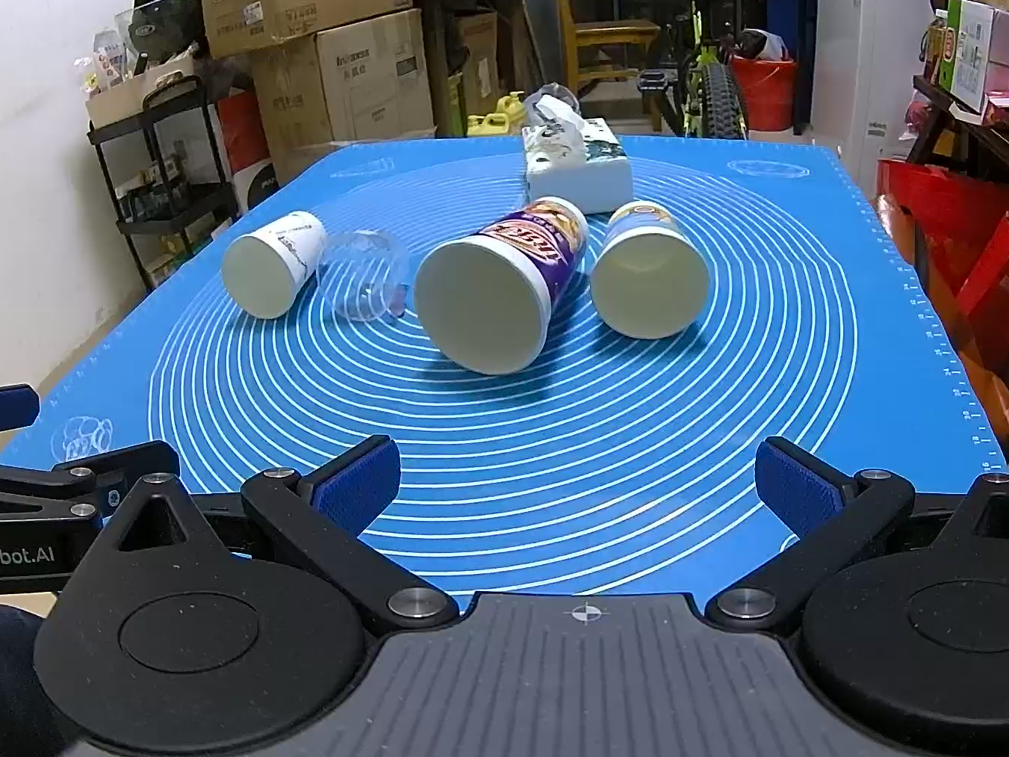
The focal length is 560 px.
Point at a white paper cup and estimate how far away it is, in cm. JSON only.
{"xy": [647, 274], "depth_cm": 31.8}
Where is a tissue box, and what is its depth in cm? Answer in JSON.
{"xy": [597, 183], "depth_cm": 46.7}
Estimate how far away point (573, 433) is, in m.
0.280
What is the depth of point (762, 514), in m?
0.231
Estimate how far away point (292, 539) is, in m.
0.069
